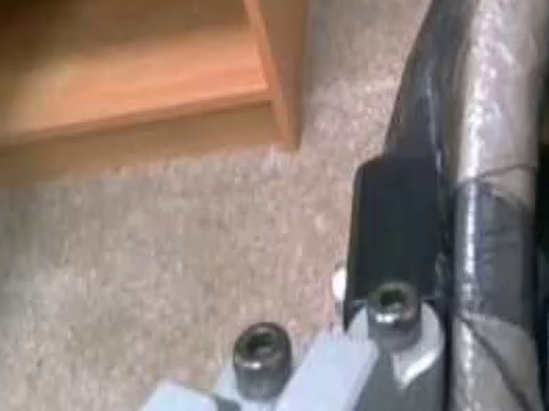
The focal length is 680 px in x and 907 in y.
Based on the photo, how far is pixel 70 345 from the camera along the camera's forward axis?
0.706 meters

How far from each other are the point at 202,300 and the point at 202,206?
0.089 m

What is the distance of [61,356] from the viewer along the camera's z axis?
70.1 cm

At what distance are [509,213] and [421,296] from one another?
17 millimetres

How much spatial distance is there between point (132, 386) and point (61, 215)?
7.95 inches

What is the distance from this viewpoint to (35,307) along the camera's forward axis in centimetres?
73.8

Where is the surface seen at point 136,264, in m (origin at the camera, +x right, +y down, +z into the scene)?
(-0.135, 0.043, 0.731)

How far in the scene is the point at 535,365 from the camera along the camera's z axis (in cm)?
9.7

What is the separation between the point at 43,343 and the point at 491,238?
0.668 metres

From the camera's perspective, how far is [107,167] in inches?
31.78

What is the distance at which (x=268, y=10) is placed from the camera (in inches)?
26.32

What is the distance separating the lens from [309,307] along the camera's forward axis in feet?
2.106

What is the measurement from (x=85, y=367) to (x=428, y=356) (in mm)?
629

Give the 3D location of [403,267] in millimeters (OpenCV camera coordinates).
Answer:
(21, 7, 109)

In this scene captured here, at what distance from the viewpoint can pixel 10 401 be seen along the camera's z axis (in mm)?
692

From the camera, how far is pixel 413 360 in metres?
0.097

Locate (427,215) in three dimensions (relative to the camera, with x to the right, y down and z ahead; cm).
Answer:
(2.6, 0.1, 11.6)
